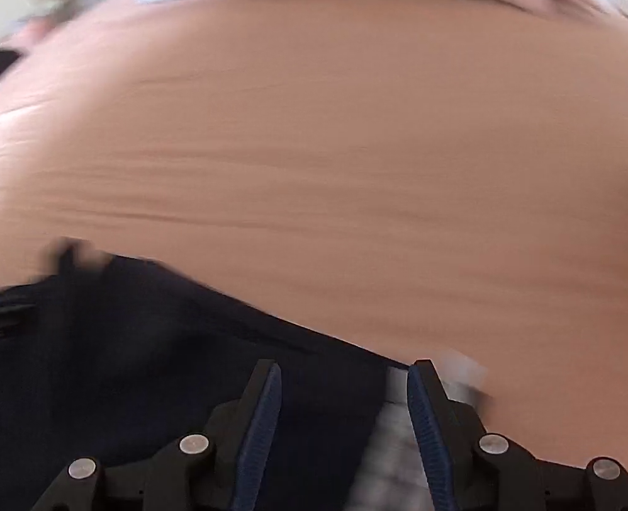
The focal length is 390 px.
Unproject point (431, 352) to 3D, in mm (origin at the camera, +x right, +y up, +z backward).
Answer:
(47, -39, -148)

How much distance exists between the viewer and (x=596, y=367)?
128 mm

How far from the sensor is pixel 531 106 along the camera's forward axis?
0.772 feet

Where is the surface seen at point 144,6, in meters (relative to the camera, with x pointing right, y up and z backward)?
(-0.333, 0.472, -0.583)

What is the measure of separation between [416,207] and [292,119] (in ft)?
0.376

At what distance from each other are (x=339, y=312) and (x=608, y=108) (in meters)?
0.270

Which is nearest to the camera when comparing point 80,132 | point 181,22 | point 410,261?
point 410,261

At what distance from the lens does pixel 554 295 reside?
0.498 ft

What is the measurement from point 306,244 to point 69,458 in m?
0.164

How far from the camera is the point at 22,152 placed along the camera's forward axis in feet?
1.088

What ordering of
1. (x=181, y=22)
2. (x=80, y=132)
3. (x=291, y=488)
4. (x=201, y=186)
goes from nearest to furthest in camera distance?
1. (x=291, y=488)
2. (x=201, y=186)
3. (x=80, y=132)
4. (x=181, y=22)

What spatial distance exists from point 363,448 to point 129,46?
55.5 cm

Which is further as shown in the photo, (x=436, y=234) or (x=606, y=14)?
(x=606, y=14)

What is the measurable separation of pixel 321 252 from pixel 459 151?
4.14 inches

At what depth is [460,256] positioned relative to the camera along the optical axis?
17.2 centimetres

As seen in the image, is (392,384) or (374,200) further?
(374,200)

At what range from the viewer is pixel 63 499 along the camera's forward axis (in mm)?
55

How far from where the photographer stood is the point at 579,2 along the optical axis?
1.023ft

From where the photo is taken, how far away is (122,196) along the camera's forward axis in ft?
0.785

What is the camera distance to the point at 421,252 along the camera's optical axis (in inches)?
6.95

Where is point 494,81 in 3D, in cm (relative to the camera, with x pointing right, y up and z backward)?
(13.5, 13.6, -25.7)

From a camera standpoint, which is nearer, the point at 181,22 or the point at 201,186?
the point at 201,186

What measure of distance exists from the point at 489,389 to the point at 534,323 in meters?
0.037
